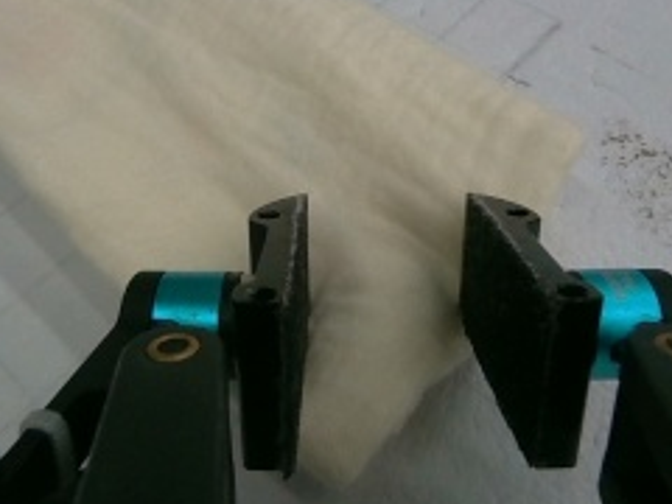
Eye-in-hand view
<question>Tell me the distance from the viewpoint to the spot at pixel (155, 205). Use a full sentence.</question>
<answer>The depth at the spot at pixel (155, 205) is 4.5 inches.</answer>
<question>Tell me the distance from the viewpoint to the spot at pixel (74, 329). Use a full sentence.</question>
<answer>The depth at the spot at pixel (74, 329) is 4.5 inches.</answer>
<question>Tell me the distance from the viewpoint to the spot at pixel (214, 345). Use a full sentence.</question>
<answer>The depth at the spot at pixel (214, 345) is 2.6 inches.</answer>
